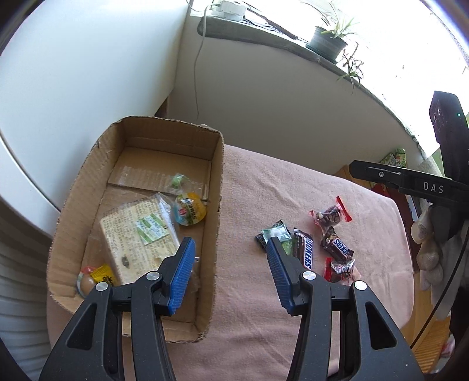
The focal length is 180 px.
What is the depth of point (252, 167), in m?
0.306
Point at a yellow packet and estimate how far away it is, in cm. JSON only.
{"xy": [103, 274], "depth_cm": 14.7}
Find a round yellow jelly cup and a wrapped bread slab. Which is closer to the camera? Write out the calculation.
Round yellow jelly cup: at (190, 211), depth: about 21.7 cm
Wrapped bread slab: at (138, 237), depth: about 16.6 cm
Comparison: 16.6 < 21.7
Closer: wrapped bread slab
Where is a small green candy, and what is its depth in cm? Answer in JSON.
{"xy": [177, 180], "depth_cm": 23.7}
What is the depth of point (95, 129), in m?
0.221
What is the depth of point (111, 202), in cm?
20.6
